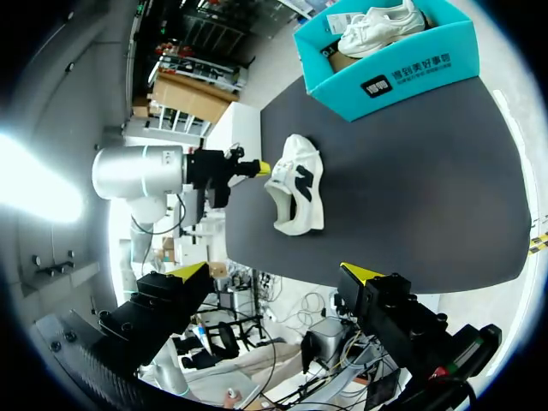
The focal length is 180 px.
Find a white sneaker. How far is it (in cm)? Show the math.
Location: (297, 171)
Edges: (264, 185), (318, 184)
Apparent span = sqrt((318 - 264)^2 + (185 - 184)^2) = 54 px
Real span ≈ 14.1 cm
Depth = focal length * real span / apparent span = 180 * 14.1 / 54 = 47.0 cm
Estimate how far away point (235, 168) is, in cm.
36.4
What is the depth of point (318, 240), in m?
0.468
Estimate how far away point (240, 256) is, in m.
0.828
